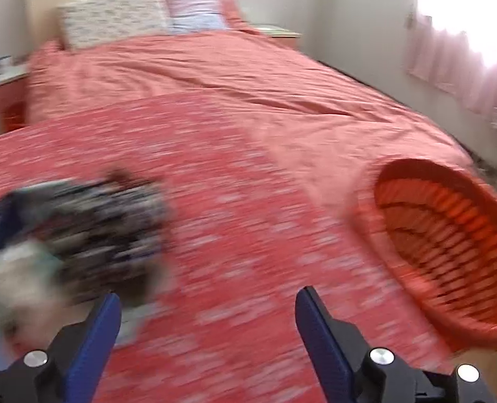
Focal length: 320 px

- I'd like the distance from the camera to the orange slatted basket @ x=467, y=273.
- 38.7 centimeters
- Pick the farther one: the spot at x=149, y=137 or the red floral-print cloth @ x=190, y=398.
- the spot at x=149, y=137
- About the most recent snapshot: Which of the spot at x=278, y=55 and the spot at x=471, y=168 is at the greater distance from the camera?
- the spot at x=278, y=55
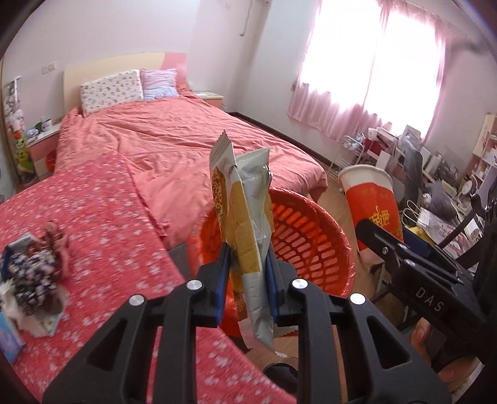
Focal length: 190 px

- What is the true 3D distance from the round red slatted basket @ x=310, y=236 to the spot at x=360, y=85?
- 202.7 centimeters
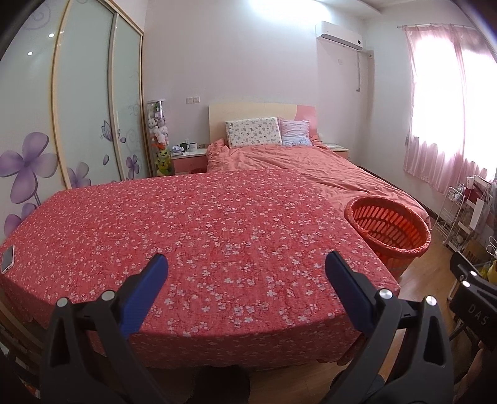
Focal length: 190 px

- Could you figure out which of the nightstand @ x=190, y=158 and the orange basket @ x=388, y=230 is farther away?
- the nightstand
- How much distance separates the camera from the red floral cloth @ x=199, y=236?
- 35.3 centimeters
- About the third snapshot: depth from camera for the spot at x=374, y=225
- 52.8 centimeters
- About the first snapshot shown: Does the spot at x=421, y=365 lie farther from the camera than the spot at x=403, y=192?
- nope
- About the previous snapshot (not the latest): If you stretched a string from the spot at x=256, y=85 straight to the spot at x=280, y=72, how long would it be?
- 44.7 centimeters
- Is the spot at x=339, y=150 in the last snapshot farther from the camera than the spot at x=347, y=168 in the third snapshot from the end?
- yep
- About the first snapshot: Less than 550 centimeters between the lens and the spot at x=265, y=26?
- yep
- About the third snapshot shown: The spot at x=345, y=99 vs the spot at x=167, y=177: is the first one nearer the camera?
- nope
